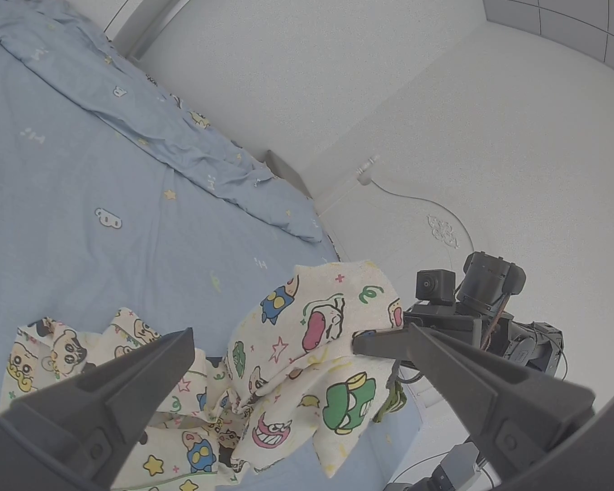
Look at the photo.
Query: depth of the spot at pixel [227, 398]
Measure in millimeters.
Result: 290
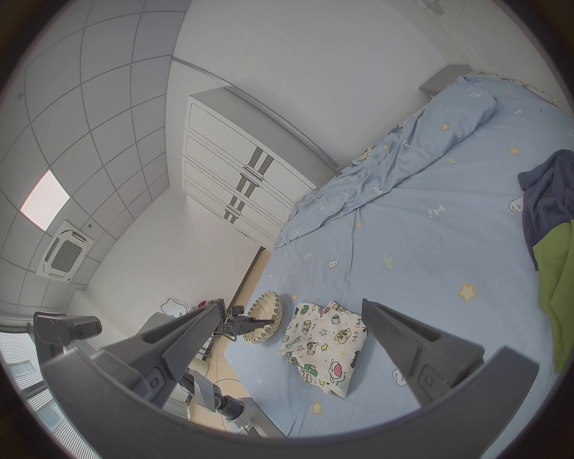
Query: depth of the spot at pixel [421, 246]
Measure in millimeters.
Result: 322
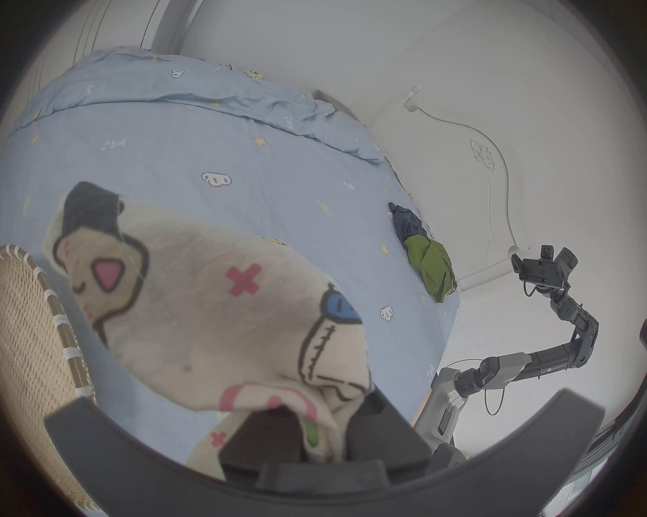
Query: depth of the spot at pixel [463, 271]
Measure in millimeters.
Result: 915
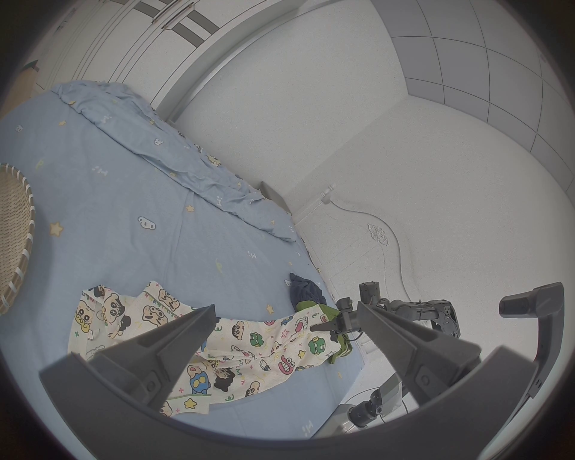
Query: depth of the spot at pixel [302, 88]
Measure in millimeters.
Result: 1229
